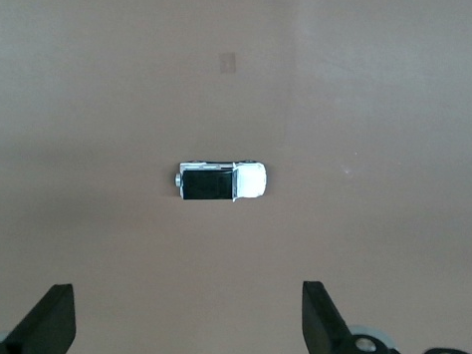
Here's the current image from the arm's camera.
<question>Must the jaws be moved left so they line up with the jeep at (223, 181)?
a: Yes
b: No</question>
<answer>b</answer>
<question>Along the gripper's forward direction, how far do the fingertips have left to the jeep at (223, 181)?
a: 67.3cm
b: 21.3cm
c: 37.8cm</question>
<answer>c</answer>
